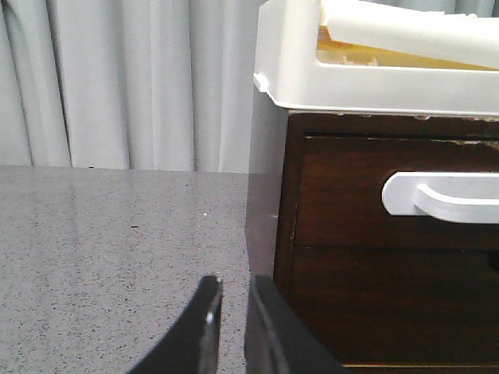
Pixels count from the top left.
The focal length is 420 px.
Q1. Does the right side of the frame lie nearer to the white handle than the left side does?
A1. yes

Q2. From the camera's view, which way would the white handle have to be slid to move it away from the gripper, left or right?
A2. right

